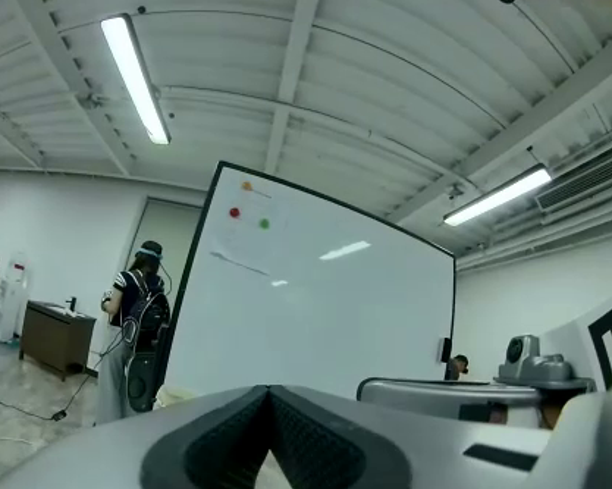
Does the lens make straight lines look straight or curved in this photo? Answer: Curved, like a wide-angle lens
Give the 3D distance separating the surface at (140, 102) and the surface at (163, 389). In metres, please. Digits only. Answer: 1.90
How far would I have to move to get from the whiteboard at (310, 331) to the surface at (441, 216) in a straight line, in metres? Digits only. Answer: 2.88
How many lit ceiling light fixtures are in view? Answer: There are two lit ceiling light fixtures.
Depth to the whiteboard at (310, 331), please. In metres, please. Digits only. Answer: 0.68
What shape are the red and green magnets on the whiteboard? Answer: Small and round
